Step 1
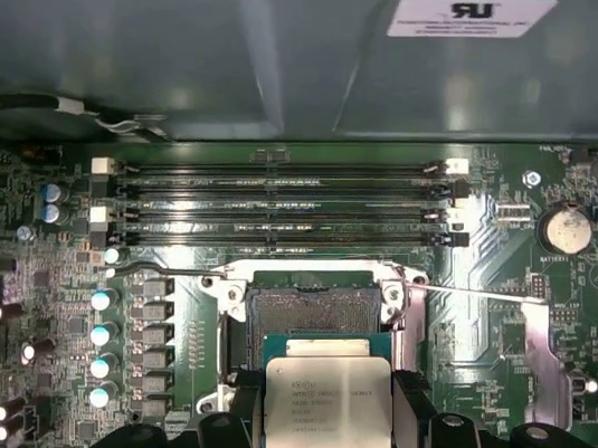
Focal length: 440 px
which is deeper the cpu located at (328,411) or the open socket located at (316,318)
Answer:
the open socket
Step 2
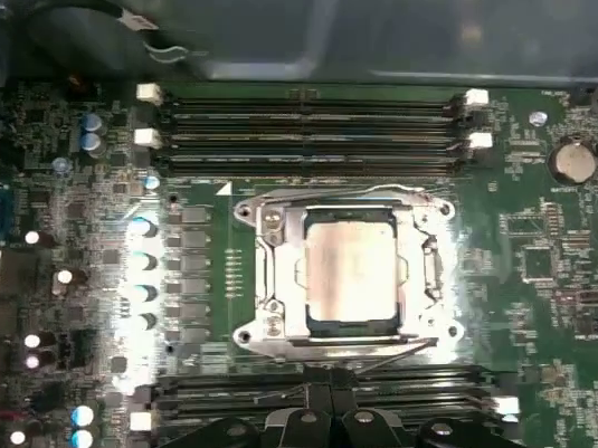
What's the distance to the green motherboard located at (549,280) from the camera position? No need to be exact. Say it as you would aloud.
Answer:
twenty-one centimetres
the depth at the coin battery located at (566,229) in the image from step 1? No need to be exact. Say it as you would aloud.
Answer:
nineteen centimetres
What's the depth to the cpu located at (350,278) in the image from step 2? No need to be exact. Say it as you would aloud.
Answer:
twenty centimetres
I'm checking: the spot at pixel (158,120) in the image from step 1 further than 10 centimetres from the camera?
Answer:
yep
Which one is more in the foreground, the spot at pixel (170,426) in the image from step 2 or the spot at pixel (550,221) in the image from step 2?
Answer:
the spot at pixel (170,426) in the image from step 2
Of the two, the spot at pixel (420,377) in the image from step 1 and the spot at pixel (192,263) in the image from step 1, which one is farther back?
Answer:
the spot at pixel (192,263) in the image from step 1
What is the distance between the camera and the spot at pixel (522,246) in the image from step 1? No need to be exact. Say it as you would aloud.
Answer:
twenty centimetres
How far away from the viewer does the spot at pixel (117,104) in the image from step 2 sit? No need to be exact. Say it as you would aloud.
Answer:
twenty-one centimetres
